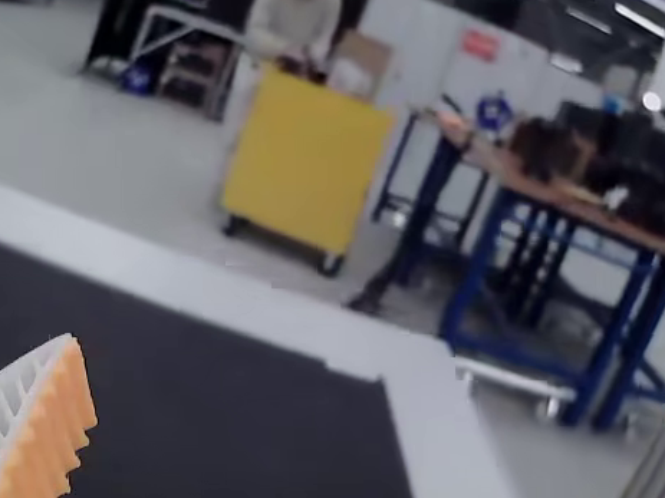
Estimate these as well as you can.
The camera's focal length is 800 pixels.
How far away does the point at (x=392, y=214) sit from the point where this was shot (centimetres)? I'd estimate 571.4 cm.
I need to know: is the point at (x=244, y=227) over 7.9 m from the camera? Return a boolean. False
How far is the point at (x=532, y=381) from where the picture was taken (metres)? Approximately 3.273 m.
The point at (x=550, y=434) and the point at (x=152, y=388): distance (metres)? About 2.639 m apart.
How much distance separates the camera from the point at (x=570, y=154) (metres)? It's roughly 3.114 m from the lens.
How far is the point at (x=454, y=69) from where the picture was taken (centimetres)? It's 584.3 cm away.
